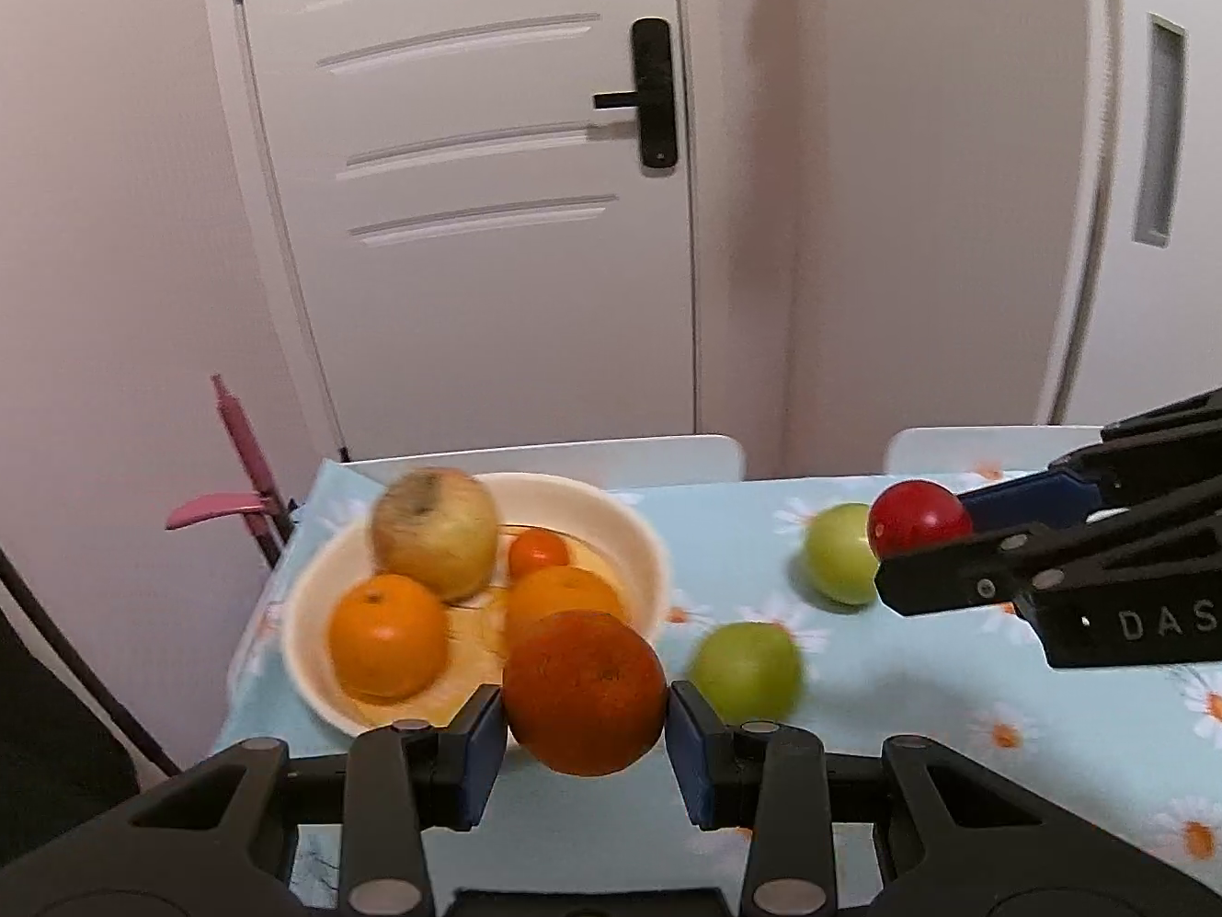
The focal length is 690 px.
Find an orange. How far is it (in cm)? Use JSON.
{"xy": [584, 693], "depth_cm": 13.5}
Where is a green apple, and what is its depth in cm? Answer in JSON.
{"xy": [839, 560], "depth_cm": 33.1}
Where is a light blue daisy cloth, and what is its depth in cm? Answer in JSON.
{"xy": [1136, 764], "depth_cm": 24.8}
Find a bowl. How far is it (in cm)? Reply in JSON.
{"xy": [614, 544], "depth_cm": 38.3}
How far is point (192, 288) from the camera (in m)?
0.921
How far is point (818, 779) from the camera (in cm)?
8.6
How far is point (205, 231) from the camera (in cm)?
93.5
